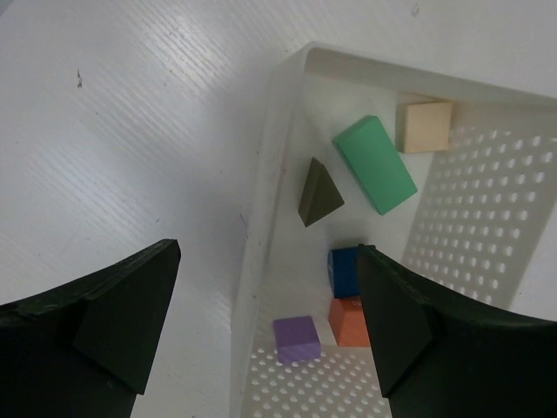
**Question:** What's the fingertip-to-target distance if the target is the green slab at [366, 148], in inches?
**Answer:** Approximately 4.1 inches

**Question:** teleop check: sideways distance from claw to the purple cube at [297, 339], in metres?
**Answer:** 0.020 metres right

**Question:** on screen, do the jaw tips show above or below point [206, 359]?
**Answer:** Above

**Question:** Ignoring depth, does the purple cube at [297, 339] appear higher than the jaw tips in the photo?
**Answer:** No

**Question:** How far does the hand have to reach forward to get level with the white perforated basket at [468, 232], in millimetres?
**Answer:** Approximately 36 millimetres

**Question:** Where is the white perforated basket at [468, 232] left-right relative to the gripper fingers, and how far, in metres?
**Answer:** 0.117 metres right

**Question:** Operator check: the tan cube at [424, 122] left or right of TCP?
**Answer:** Right

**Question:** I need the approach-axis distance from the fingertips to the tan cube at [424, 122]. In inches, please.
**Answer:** Approximately 4.0 inches

